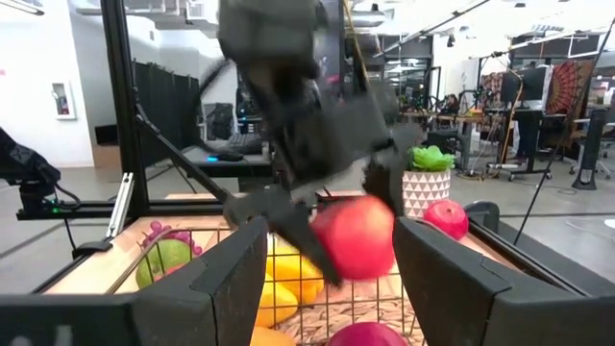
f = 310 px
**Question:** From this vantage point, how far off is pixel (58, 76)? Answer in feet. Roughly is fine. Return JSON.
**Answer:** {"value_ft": 14}

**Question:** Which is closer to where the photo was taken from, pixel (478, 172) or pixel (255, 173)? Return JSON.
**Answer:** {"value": "pixel (255, 173)"}

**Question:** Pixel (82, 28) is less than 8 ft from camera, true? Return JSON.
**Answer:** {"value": false}

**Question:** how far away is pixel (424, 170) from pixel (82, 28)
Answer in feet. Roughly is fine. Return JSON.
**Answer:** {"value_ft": 18}

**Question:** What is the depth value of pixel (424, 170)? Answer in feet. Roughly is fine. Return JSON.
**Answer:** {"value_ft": 2}

